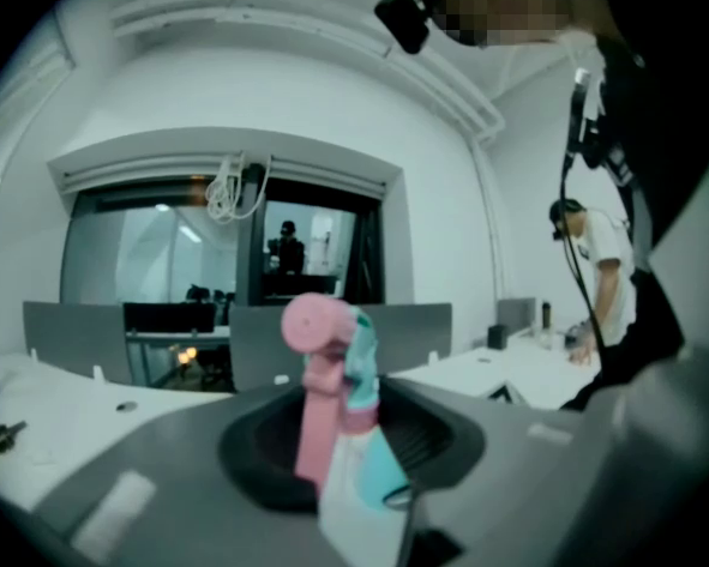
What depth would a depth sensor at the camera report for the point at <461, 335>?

About 40.7 in from the camera.

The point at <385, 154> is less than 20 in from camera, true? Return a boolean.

false

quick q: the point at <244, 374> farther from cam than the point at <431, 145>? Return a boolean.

false

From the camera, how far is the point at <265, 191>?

35.0 in, roughly.

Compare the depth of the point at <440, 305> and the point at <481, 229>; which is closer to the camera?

Closer: the point at <440, 305>

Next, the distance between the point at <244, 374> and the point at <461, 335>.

approx 45.9 in

